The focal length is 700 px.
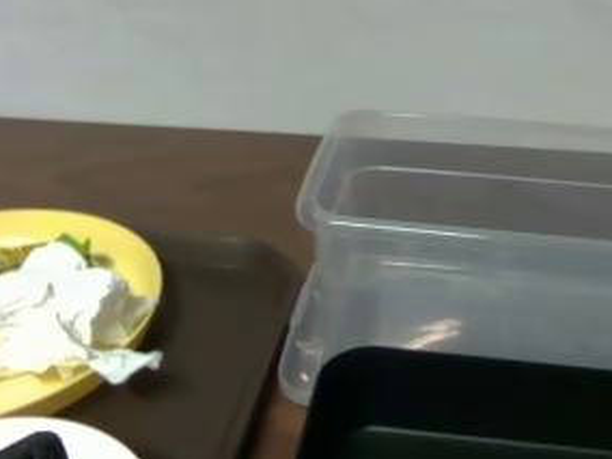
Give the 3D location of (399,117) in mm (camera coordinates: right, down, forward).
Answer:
(54, -63, 393)

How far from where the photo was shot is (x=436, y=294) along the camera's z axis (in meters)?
0.313

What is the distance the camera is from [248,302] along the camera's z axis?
41.1cm

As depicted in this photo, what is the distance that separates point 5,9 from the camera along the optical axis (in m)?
0.610

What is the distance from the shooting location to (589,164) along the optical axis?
38.0 centimetres

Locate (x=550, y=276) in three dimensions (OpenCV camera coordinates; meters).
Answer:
(0.106, 0.020, 0.290)

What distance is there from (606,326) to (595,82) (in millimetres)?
327

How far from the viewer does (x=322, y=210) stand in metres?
0.303

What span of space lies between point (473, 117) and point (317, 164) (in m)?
0.297

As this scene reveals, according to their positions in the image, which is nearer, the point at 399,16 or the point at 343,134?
the point at 343,134

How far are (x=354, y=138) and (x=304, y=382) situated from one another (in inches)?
5.26

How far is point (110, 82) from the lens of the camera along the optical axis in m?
0.629

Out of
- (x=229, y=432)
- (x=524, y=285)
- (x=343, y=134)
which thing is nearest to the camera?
(x=524, y=285)

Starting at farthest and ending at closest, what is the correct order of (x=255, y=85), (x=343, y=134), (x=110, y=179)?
(x=255, y=85), (x=110, y=179), (x=343, y=134)

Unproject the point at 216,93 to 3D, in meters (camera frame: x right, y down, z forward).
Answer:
(-0.074, -0.117, 0.621)

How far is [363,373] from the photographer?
0.312 meters

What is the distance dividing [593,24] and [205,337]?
39.8 cm

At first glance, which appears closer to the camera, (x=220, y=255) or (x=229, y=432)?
(x=229, y=432)

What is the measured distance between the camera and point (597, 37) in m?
0.549

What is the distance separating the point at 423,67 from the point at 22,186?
323 millimetres

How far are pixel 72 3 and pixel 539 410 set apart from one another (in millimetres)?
494

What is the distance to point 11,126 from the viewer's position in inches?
25.24

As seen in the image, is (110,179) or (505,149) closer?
(505,149)
